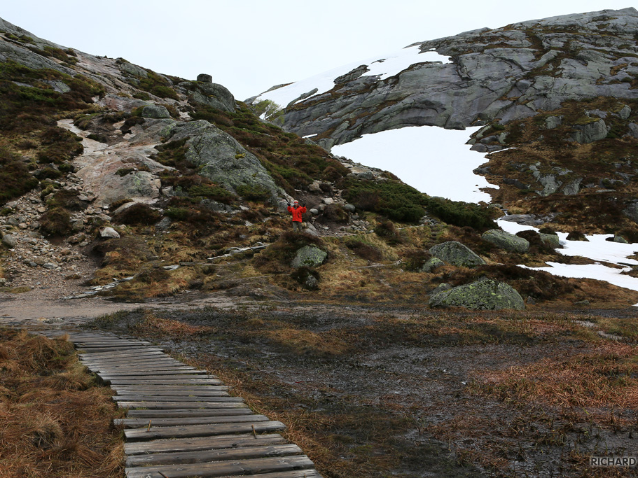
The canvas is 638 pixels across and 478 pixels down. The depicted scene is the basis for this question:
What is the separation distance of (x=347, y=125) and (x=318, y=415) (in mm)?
77800

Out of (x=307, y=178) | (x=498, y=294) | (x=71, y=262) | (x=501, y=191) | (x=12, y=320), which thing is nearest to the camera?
(x=12, y=320)

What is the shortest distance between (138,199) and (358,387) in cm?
2100

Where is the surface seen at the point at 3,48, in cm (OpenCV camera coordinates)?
(-2976, -1801, 3854)

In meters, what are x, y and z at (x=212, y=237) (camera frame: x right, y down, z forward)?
(-6.01, -0.08, 22.77)

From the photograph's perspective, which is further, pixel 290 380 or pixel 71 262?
pixel 71 262

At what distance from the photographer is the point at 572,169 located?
5266 centimetres

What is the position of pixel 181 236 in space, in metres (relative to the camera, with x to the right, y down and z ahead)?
(-7.50, -0.12, 22.06)

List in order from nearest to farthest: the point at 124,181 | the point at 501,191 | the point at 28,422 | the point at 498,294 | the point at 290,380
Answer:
the point at 28,422 < the point at 290,380 < the point at 498,294 < the point at 124,181 < the point at 501,191

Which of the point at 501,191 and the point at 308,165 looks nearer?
the point at 308,165

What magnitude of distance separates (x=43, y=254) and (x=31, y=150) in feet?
38.9

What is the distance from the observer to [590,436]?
17.6 feet

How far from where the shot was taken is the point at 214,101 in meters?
52.0

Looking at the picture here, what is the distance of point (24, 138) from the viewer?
28.2 metres

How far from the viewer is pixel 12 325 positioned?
11032 mm

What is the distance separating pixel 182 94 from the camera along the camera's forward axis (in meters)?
50.6

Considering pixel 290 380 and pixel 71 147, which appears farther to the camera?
pixel 71 147

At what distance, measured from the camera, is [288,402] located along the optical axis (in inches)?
272

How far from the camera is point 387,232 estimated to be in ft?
87.6

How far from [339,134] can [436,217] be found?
49.1 metres

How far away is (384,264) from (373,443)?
17964 millimetres

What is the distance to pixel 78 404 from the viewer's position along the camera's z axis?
5731mm

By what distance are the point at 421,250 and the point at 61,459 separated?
22.6m
